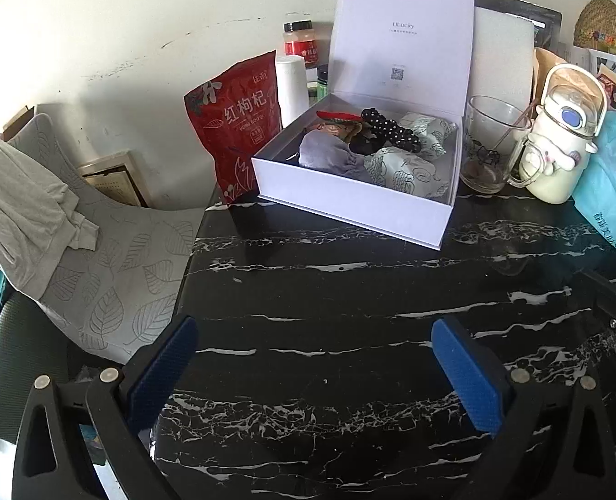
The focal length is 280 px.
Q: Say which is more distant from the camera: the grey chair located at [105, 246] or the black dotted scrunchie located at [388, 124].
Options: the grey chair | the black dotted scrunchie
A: the grey chair
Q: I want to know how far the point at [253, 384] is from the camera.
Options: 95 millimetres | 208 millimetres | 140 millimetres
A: 208 millimetres
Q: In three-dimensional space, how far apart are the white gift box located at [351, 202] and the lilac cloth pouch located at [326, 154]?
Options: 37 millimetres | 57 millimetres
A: 57 millimetres
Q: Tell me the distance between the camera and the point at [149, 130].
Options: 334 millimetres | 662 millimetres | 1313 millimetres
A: 662 millimetres
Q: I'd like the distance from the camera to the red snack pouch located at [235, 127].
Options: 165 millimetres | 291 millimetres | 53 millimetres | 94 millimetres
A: 291 millimetres
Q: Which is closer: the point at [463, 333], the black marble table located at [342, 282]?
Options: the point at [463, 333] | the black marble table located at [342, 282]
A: the point at [463, 333]
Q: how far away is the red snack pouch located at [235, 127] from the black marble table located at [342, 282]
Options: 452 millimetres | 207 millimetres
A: 207 millimetres
